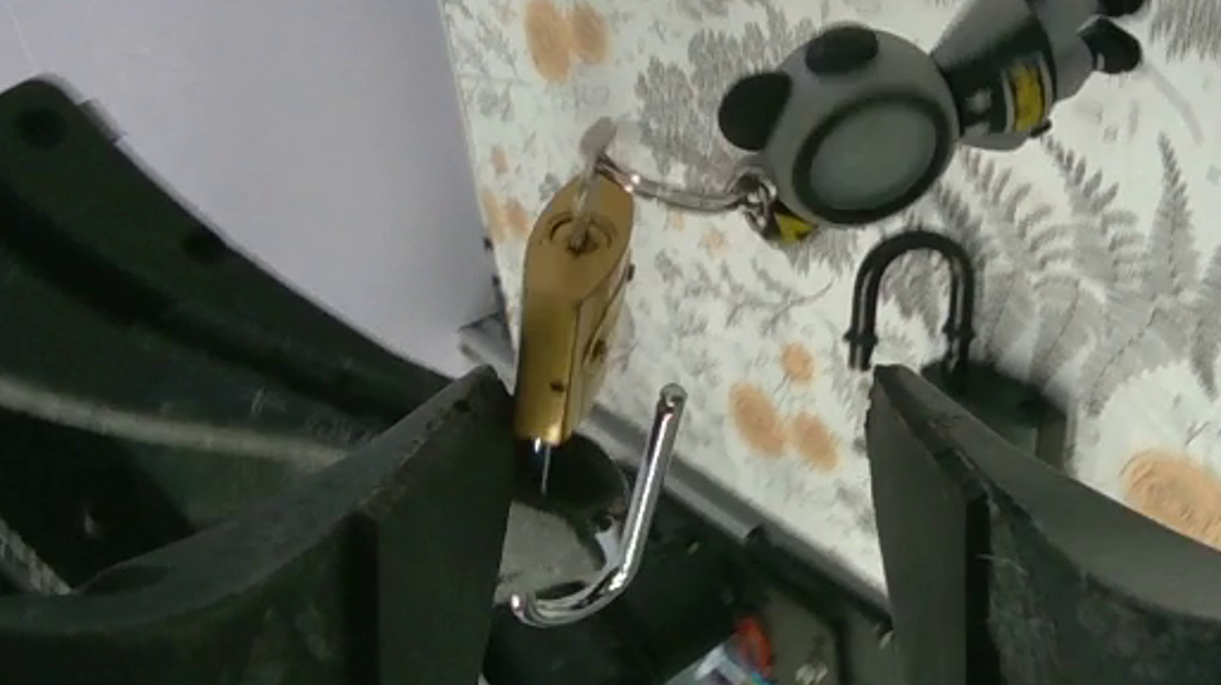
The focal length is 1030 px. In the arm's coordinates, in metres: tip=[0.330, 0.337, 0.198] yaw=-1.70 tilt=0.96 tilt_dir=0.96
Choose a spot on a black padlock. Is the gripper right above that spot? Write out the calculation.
Black padlock: at (984, 381)
Spot straight below the gripper: (689, 387)
Gap right in the picture ≈ -0.072 m (measured parallel to the ground, though from here the point appears right of the landing spot)
Gap up in the picture ≈ -0.116 m
Picture right, in the arm's axes = (cos(yaw), sin(yaw)) = (cos(-1.70), sin(-1.70)) = (-0.129, -0.992)
Picture up, in the arm's axes = (-sin(yaw), cos(yaw)) = (0.992, -0.129)
Move = gap right · picture right + gap up · picture up = -0.072 · (-0.129, -0.992) + (-0.116) · (0.992, -0.129) = (-0.106, 0.086) m
Goal = tip + move = (0.330, 0.337) + (-0.106, 0.086) = (0.224, 0.423) m
Length of the move = √((-0.106)² + 0.086²) = 0.136 m
Lined up (within 0.02 m)? 0.136 ≥ 0.02, so no
